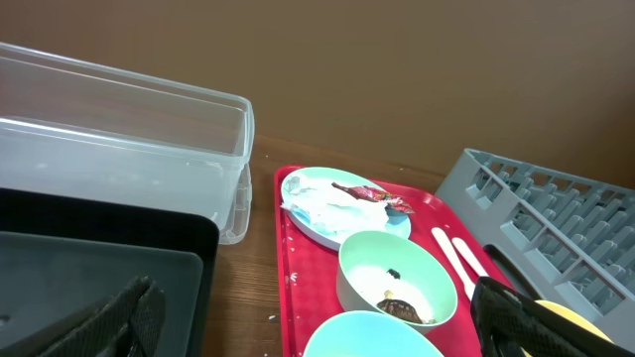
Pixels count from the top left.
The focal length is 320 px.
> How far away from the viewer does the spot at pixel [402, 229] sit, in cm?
43.9 cm.
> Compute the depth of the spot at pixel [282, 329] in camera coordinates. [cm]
26.8 cm.
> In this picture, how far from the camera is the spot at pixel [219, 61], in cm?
54.5 cm.
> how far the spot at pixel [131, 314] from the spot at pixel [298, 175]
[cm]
39.9 cm.
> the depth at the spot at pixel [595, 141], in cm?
72.0 cm.
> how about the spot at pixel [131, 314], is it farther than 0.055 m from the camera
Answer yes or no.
Yes.
